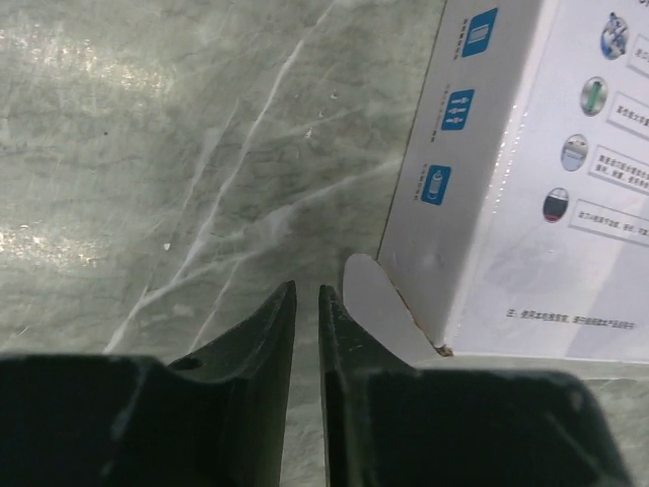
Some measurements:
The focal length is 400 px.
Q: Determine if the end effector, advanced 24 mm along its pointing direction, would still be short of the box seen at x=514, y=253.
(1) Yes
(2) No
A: 2
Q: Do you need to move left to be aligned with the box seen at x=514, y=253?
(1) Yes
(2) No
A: 2
